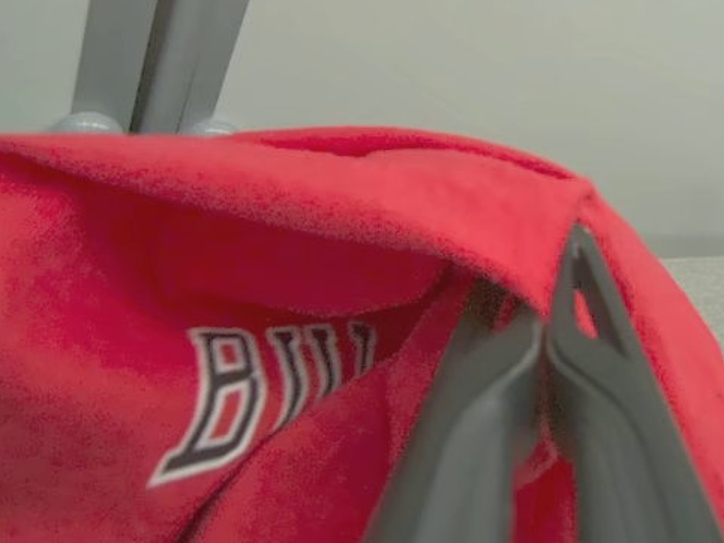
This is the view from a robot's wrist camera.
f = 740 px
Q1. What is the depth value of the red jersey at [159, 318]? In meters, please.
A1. 0.116 m.

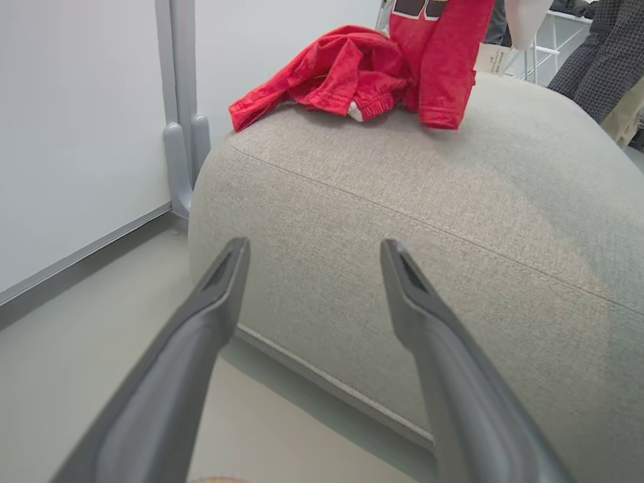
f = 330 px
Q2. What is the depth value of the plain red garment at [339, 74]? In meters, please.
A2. 0.326 m.

